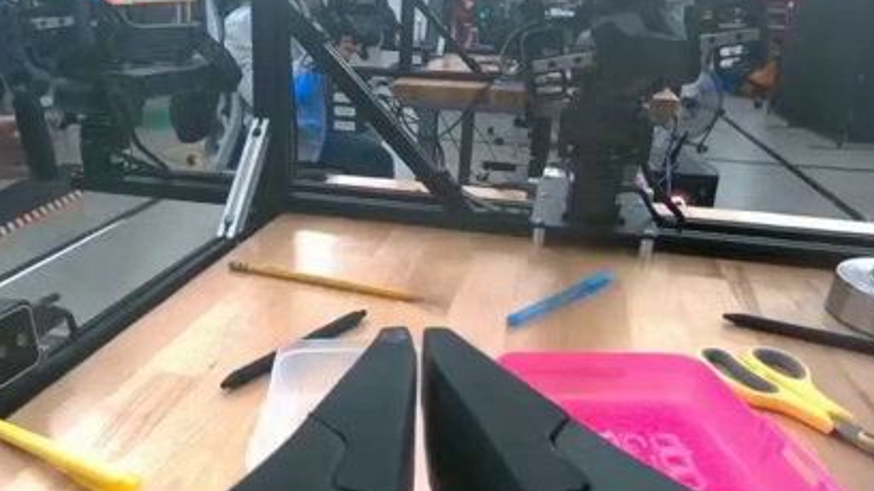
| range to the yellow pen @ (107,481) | 34.4 cm |
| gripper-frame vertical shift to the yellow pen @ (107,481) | down: 17.3 cm |
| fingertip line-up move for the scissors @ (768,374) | right: 26.4 cm / down: 18.3 cm |
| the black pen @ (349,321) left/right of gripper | left |
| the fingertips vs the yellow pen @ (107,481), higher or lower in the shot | higher |
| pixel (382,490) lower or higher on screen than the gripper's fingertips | lower |
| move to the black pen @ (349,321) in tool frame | left: 1.6 cm / down: 18.3 cm / forward: 38.7 cm |
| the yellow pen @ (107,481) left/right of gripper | left |
